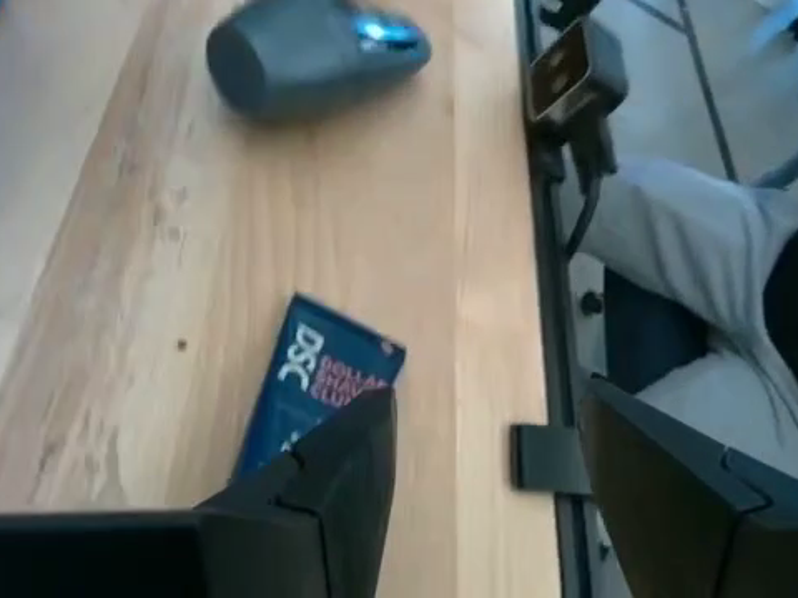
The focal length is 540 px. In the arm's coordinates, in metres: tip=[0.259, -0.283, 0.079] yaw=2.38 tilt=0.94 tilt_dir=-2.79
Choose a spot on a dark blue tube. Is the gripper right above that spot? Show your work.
Dark blue tube: pixel (315, 396)
Going straight down, the gripper lands at: (330, 463)
Offset right in the picture ≈ -0.012 m
Offset up in the picture ≈ 0.017 m
Picture right, in the arm's axes = (cos(yaw), sin(yaw)) = (cos(2.38), sin(2.38)) = (-0.724, 0.690)
Picture up, in the arm's axes = (-sin(yaw), cos(yaw)) = (-0.690, -0.724)
Move = offset right · picture right + offset up · picture up = -0.012 · (-0.724, 0.690) + 0.017 · (-0.690, -0.724) = (-0.003, -0.021) m
New position = tip + move = (0.259, -0.283) + (-0.003, -0.021) = (0.256, -0.304) m
Distance to move = √((-0.003)² + (-0.021)²) = 0.021 m
Lined up (within 0.02 m)? 0.021 ≥ 0.02, so no
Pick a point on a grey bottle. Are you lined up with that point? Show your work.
Grey bottle: pixel (306, 53)
Going straight down, the gripper lands at: (330, 463)
Offset right in the picture ≈ -0.036 m
Offset up in the picture ≈ 0.132 m
Picture right, in the arm's axes = (cos(yaw), sin(yaw)) = (cos(2.38), sin(2.38)) = (-0.724, 0.690)
Picture up, in the arm's axes = (-sin(yaw), cos(yaw)) = (-0.690, -0.724)
Move = offset right · picture right + offset up · picture up = -0.036 · (-0.724, 0.690) + 0.132 · (-0.690, -0.724) = (-0.065, -0.120) m
New position = tip + move = (0.259, -0.283) + (-0.065, -0.120) = (0.194, -0.403) m
Distance to move = √((-0.065)² + (-0.120)²) = 0.136 m
Lined up (within 0.02 m)? 0.136 ≥ 0.02, so no
